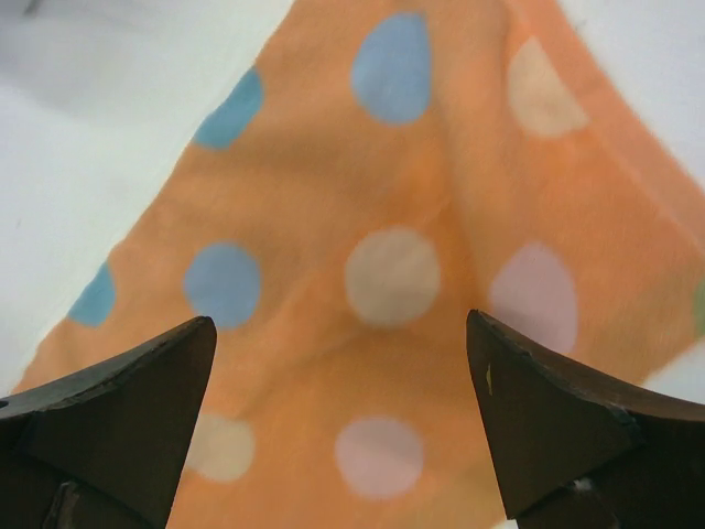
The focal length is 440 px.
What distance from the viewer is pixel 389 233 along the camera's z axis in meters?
0.199

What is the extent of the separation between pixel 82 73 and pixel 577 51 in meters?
0.247

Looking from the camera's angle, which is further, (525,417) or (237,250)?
(237,250)

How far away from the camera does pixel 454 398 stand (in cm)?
20.0

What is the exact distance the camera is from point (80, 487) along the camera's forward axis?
77 mm

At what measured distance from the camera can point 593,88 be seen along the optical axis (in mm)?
173

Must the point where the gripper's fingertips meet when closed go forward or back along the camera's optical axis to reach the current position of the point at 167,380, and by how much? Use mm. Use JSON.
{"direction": "back", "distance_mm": 38}

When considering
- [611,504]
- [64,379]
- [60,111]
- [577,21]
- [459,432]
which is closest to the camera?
[611,504]

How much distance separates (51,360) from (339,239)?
0.201 metres

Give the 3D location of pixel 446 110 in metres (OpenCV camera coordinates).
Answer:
(0.040, -0.068, 0.187)

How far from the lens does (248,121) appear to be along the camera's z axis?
21.2cm

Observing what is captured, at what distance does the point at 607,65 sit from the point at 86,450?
20.8 cm

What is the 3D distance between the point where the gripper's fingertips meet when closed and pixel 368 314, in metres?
0.058

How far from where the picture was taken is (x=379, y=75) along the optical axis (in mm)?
192

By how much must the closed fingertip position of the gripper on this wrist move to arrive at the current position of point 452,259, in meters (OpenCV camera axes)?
(0.048, -0.023, 0.043)

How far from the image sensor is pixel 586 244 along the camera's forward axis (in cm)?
17.9

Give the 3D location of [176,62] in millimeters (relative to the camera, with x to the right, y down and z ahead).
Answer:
(-91, -105, 220)

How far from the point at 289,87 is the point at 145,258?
120mm

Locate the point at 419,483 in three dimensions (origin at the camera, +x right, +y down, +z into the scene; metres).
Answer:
(0.031, 0.105, 0.210)

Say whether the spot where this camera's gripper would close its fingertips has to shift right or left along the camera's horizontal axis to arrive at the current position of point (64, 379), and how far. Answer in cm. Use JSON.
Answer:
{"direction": "left", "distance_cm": 5.6}

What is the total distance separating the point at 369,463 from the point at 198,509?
0.109 meters

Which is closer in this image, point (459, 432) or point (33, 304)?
point (459, 432)

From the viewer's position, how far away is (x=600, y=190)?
175mm

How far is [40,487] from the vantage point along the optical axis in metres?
0.067

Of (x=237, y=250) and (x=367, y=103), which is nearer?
(x=367, y=103)

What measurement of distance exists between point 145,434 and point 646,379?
18.7 centimetres

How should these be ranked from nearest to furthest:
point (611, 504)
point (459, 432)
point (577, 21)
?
point (611, 504)
point (577, 21)
point (459, 432)
